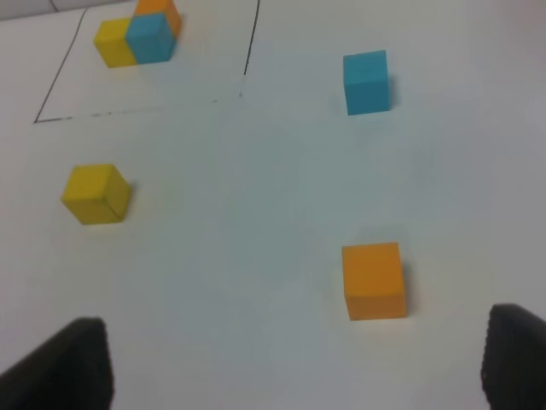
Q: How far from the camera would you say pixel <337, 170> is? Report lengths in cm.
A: 46.3 cm
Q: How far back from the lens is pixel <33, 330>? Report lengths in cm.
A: 43.2 cm
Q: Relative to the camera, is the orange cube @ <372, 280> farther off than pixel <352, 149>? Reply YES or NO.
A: NO
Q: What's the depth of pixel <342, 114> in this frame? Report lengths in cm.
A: 50.6 cm
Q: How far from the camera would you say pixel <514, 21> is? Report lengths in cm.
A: 53.0 cm
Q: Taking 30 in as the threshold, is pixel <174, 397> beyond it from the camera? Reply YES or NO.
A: NO
